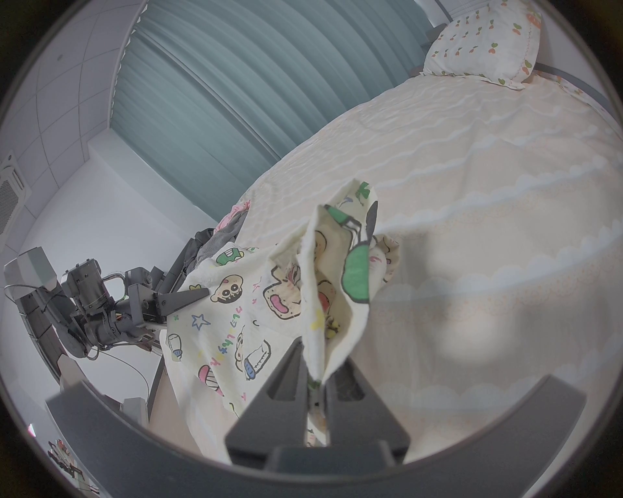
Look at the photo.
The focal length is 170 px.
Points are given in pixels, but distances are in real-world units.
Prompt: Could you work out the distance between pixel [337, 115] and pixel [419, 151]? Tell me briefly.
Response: Approximately 50.7 inches.

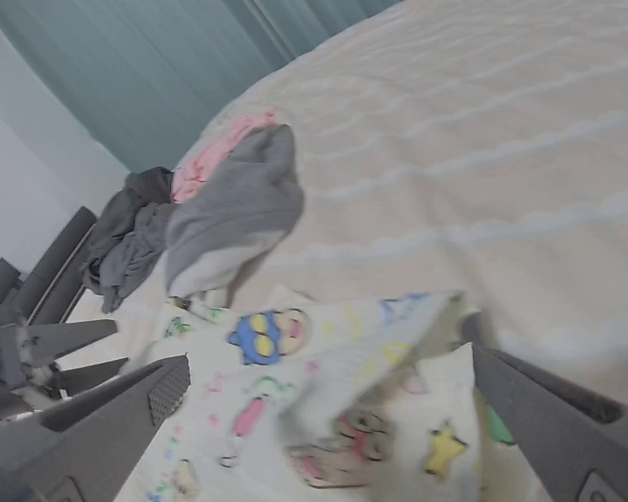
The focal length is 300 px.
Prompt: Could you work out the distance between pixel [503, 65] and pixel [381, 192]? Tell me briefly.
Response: Approximately 8.7 inches.

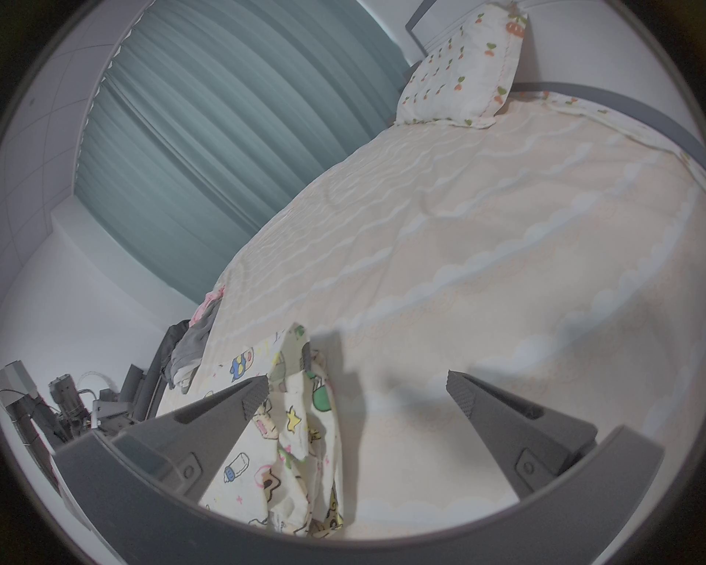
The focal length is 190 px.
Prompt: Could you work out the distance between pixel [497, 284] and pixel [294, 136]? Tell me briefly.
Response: Approximately 58.7 inches.

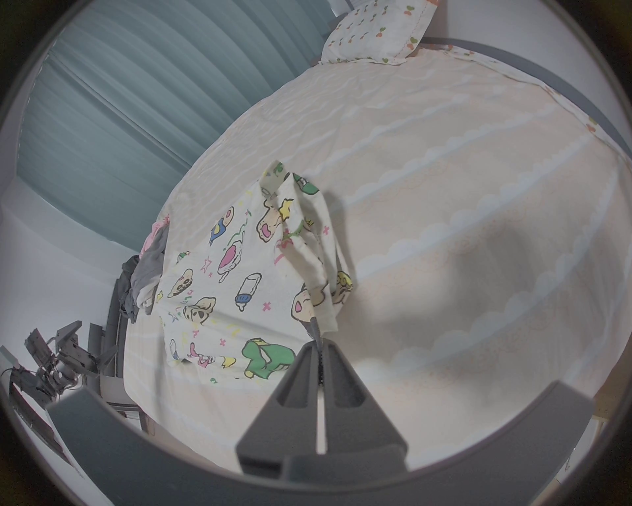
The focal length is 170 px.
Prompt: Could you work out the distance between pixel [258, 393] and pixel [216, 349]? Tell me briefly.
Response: Approximately 2.3 inches.

